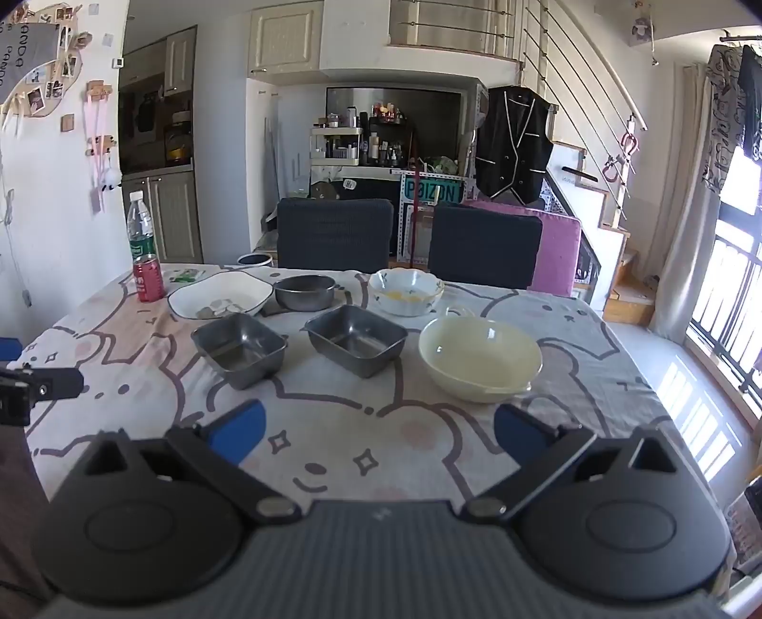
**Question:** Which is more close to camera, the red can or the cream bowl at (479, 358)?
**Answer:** The cream bowl, I think.

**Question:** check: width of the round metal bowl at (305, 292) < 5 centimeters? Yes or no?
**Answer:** No.

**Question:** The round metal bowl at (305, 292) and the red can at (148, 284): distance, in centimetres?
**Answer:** Roughly 36.2 centimeters.

